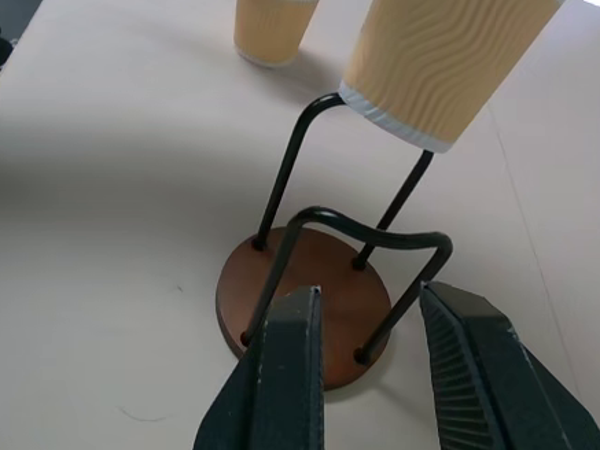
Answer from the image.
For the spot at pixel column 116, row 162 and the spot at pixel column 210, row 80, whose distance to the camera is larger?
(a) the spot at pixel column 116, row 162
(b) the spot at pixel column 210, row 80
b
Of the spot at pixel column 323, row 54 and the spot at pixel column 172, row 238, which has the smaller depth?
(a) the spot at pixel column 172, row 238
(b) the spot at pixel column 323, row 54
a
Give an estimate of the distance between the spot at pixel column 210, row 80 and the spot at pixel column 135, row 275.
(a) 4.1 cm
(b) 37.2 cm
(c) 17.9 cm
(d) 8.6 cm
c
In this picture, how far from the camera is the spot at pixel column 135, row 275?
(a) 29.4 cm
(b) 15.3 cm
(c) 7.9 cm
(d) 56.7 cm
a
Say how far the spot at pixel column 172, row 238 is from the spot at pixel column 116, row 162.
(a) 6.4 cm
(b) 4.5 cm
a
